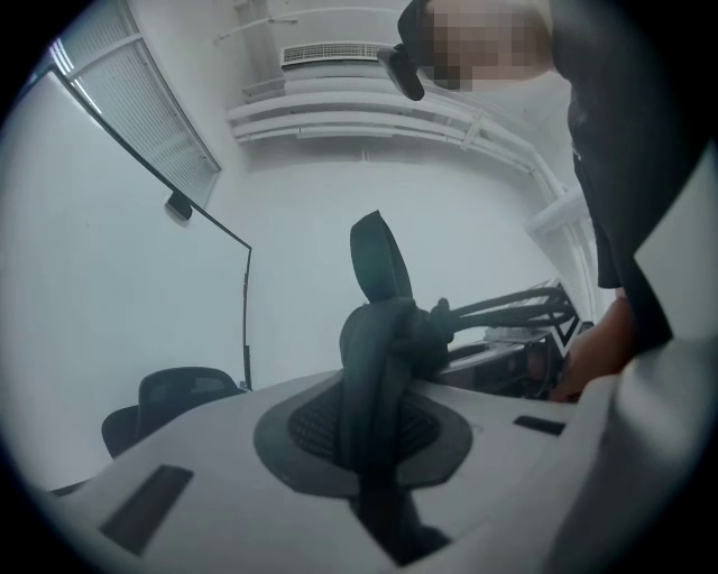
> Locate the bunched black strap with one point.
<375, 359>
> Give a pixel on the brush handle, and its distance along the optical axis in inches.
No brush handle visible.
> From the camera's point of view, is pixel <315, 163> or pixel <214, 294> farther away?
pixel <315, 163>
